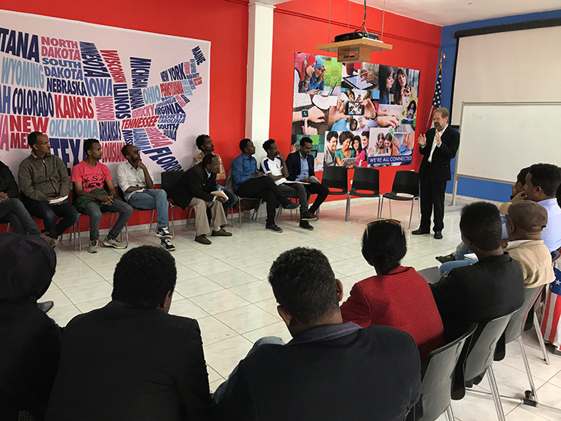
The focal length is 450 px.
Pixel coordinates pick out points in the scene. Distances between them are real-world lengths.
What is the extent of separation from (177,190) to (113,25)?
2038 millimetres

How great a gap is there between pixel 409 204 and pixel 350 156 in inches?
59.7

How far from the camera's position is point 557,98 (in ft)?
25.4

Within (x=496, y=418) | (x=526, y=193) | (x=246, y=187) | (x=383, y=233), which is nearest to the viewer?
(x=383, y=233)

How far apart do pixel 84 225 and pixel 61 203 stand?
2.44ft

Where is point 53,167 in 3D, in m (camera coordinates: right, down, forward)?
(-2.38, -0.45, 4.77)

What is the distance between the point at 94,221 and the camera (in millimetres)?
4867

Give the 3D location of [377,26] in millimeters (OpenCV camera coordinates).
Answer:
(1710, -3221, 7984)

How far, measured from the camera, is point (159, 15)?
5590mm

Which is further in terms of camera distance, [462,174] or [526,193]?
[462,174]

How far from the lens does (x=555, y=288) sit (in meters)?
3.04

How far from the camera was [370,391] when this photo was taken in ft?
3.72

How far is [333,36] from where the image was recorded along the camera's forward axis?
7465 millimetres

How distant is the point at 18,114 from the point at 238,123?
284 cm

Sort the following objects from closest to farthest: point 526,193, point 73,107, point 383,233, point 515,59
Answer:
point 383,233 < point 526,193 < point 73,107 < point 515,59

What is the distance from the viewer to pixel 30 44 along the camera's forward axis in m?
4.73

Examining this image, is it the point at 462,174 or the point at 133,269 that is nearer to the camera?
the point at 133,269

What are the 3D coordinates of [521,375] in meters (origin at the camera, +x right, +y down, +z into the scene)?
(1.51, 1.04, 2.86)

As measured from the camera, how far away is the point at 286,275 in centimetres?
130

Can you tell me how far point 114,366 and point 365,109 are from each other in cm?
758

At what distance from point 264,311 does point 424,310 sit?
203cm

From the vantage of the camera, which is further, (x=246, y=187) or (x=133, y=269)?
(x=246, y=187)

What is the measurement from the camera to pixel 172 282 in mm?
1449
